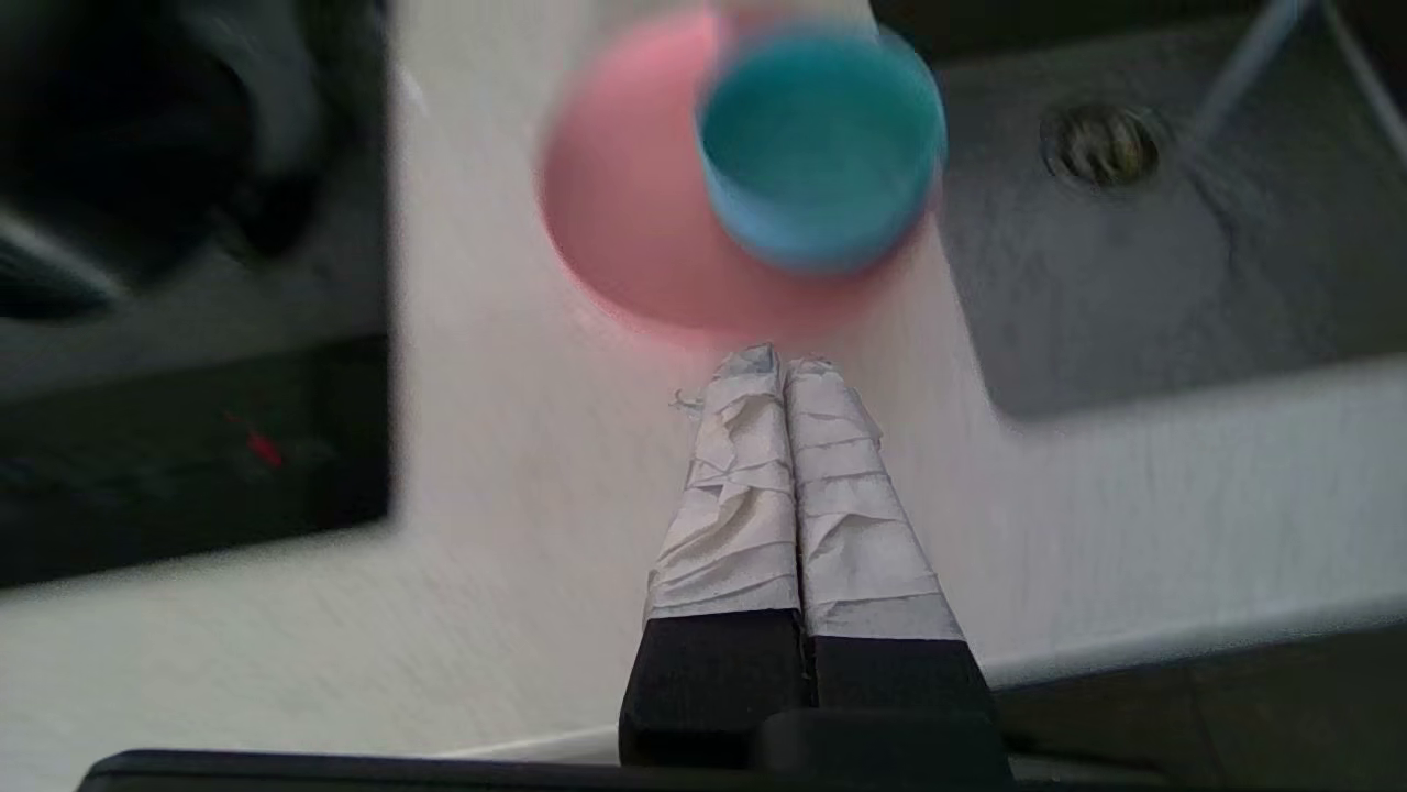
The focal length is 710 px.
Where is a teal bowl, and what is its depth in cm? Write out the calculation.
Position in the image: (822, 124)
Edges: (699, 150), (945, 150)
Apparent size = 945 − 699 = 246 px
Real size ≈ 11.8 cm
Depth = focal length × real size ÷ apparent size = 710 × 11.8 ÷ 246 = 34.1 cm
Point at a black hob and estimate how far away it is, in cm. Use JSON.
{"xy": [198, 394], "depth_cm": 39.1}
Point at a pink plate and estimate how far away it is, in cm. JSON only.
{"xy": [652, 256], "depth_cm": 39.6}
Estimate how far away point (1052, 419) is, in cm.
34.8
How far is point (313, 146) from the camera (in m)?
0.453
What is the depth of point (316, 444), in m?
0.376
